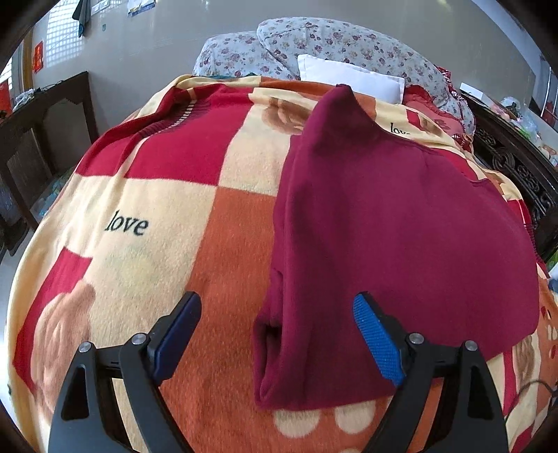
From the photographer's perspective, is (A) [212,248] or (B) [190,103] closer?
(A) [212,248]

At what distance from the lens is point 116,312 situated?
0.110 metres

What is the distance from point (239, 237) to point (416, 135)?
1.480 ft

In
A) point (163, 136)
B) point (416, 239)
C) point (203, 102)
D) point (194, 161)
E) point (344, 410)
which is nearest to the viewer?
point (344, 410)

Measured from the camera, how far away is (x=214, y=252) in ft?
0.515

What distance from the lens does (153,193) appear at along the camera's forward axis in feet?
0.587

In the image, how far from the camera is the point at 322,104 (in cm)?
15.2

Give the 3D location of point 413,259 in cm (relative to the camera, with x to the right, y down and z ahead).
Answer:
(10.3, 1.9, 13.9)

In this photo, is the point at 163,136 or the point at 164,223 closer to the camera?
the point at 164,223

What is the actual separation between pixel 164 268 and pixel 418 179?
0.237 m

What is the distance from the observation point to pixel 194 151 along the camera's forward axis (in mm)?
204

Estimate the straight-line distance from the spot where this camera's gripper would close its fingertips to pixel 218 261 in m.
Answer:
0.052

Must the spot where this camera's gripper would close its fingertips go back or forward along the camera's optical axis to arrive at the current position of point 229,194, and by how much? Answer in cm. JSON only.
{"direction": "forward", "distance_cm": 5.4}

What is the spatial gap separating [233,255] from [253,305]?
41 mm

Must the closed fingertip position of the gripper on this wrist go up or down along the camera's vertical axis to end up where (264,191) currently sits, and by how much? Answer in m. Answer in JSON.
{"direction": "up", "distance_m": 0.074}

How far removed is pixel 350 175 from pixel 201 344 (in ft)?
0.547

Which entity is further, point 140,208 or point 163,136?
point 163,136

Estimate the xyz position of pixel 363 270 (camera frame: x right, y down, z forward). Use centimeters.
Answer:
(5.8, 2.4, 13.5)

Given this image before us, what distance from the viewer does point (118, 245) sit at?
143 mm

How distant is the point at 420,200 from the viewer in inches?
6.40

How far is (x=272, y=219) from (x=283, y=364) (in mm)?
113

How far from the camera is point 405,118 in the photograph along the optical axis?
0.371 m

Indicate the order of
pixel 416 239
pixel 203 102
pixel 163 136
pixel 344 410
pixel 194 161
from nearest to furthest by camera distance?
1. pixel 344 410
2. pixel 416 239
3. pixel 194 161
4. pixel 163 136
5. pixel 203 102

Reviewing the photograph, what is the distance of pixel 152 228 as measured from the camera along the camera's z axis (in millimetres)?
159

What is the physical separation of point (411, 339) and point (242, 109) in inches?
12.68

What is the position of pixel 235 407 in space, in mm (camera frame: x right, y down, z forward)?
(-26, 107, 100)

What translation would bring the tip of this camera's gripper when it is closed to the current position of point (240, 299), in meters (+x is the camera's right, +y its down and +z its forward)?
(-0.025, 0.010, 0.012)
